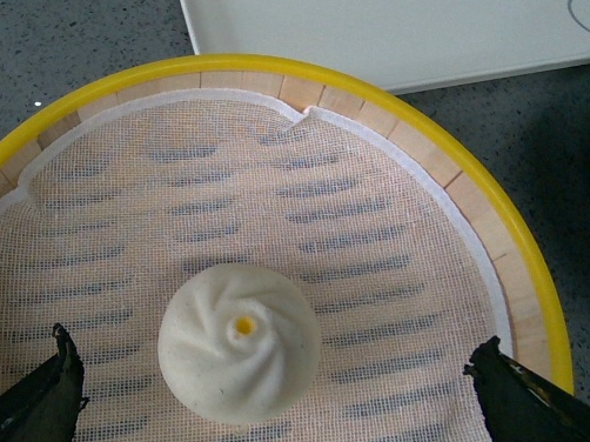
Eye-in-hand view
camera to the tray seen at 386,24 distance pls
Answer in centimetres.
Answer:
28.4 centimetres
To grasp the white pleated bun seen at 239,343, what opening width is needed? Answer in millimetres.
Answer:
54 millimetres
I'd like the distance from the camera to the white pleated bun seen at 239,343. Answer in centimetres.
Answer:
14.4 centimetres
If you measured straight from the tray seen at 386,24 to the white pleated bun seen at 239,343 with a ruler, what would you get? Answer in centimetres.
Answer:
23.9 centimetres
